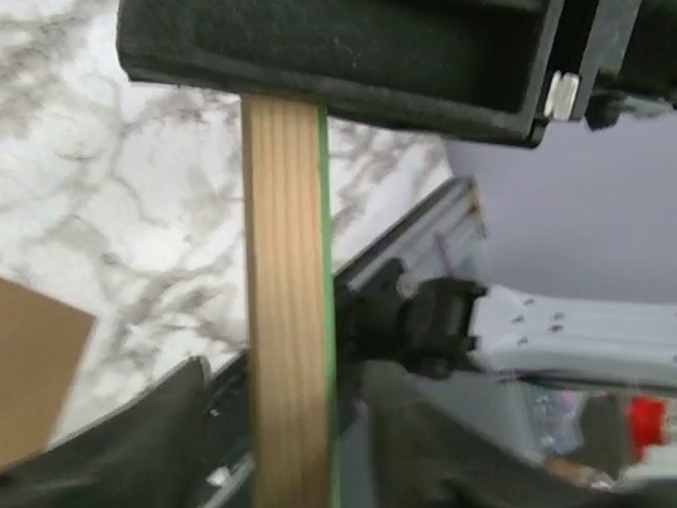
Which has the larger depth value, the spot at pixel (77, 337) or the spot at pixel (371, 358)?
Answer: spot at pixel (371, 358)
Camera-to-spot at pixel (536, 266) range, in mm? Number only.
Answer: 822
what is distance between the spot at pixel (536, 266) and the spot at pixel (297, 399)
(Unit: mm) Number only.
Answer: 752
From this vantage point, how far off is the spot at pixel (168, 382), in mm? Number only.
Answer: 119
